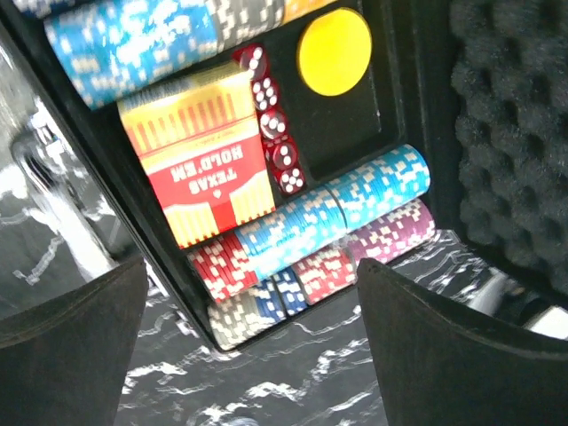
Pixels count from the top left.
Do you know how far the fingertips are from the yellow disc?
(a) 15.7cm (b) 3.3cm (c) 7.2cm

(a)

